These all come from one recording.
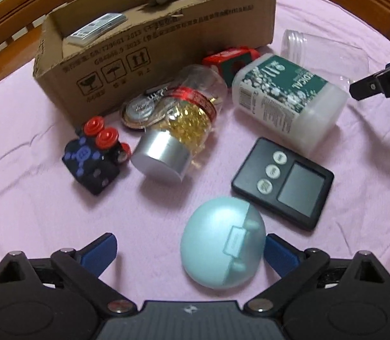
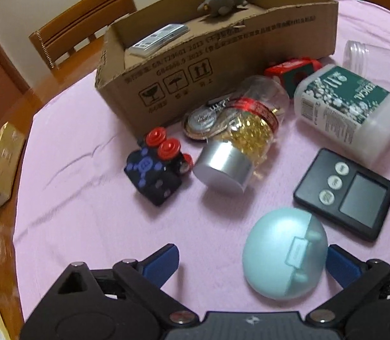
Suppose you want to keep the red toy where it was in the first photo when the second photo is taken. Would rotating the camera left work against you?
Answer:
Yes
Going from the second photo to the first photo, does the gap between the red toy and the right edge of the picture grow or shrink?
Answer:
Grow
